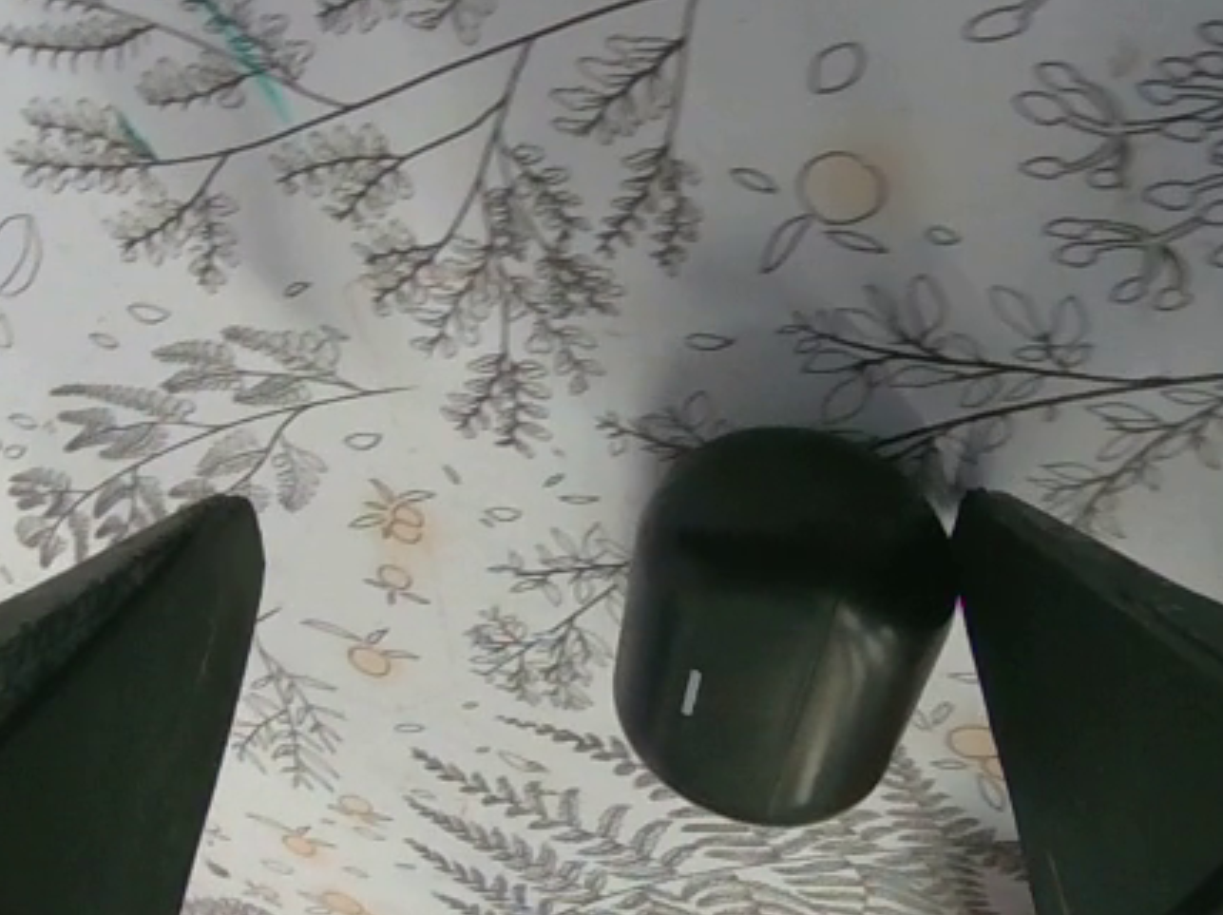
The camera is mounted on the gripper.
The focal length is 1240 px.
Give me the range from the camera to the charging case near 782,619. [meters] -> 0.142 m.
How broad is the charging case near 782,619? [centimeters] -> I'd estimate 3.8 cm.
